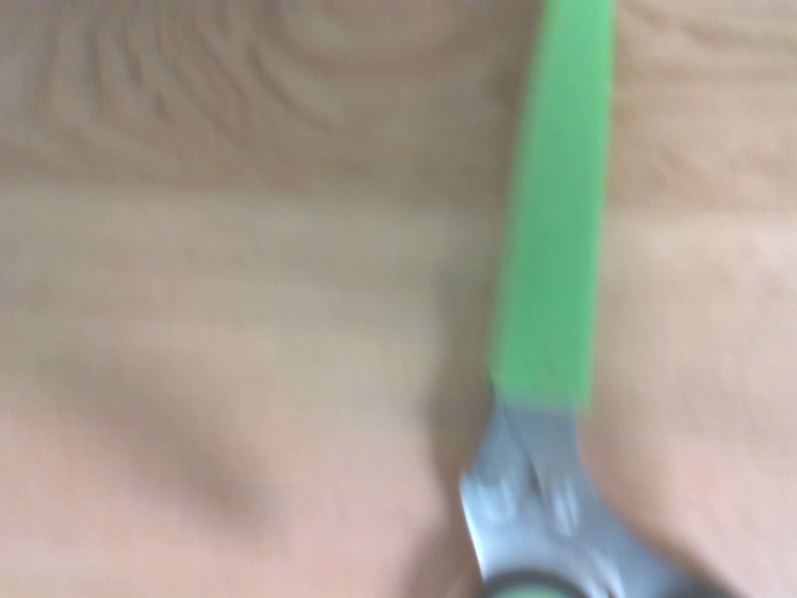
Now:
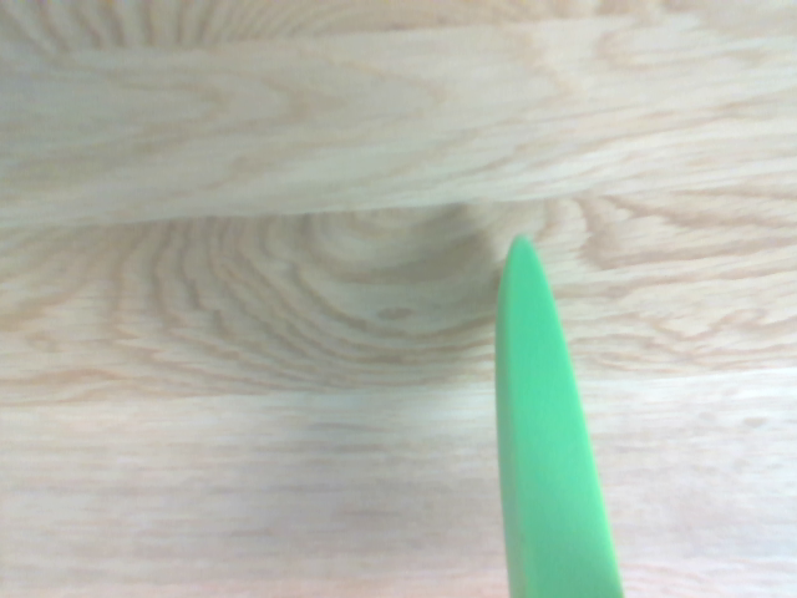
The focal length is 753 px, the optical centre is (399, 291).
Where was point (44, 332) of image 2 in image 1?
out of view
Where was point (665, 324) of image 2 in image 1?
[688, 168]
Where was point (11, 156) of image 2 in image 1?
out of view
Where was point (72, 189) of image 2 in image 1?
out of view
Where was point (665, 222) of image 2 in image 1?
[701, 48]
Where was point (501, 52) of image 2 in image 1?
out of view
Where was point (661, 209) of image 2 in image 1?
[698, 33]
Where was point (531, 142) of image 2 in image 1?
out of view
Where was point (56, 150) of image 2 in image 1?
out of view
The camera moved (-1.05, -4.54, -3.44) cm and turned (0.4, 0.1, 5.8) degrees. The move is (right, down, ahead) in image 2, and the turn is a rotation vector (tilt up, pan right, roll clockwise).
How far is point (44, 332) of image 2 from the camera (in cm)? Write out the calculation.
In image 1: out of view, so can't triangulate
Estimated depth ≈ 22.9 cm
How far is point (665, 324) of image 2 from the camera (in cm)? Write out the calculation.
In image 1: (688, 168)
Lens distortion: small
Without the rotation = (688, 168) rotated by (-0.4, -0.1, -5.8) degrees = (673, 145)
Disparity in y = 145 − 324 = -179 px
Pixels from centre = 145 − 291 = -146 px
Depth = (focal length × move down − pixels from centre × move ahead) / disparity = (753 × (-4.54) − (-146) × (-3.44)) / (-179) = (-3418.62 − 502.24) / (-179) = -3920.86 / (-179) = 21.9 cm
